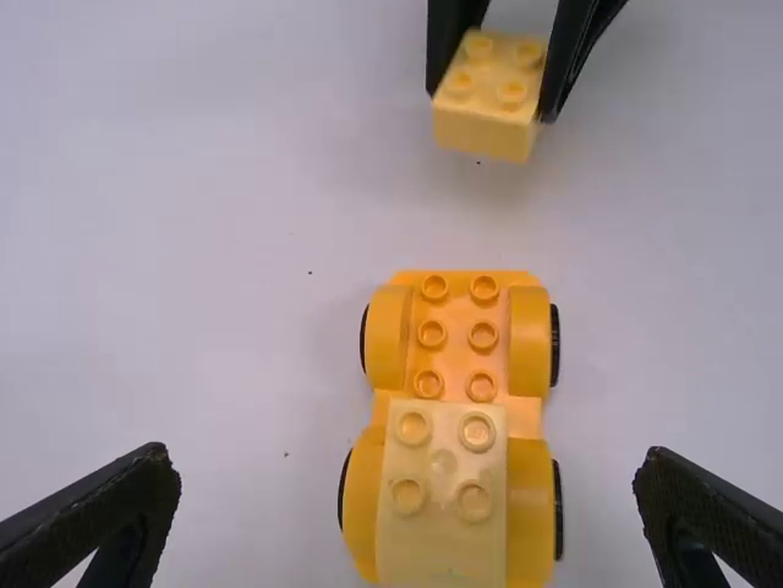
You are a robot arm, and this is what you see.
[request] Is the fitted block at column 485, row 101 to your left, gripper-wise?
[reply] no
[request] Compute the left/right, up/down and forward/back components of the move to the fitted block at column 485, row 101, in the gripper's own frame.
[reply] right by 25 mm / up by 63 mm / forward by 87 mm
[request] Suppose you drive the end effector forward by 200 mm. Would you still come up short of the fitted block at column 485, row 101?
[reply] no
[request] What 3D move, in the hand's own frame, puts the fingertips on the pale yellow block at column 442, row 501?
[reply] right by 9 mm / down by 22 mm / forward by 12 mm
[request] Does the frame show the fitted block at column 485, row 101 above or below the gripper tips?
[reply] above
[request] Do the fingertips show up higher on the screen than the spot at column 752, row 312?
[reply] no
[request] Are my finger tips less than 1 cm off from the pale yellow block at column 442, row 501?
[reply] no
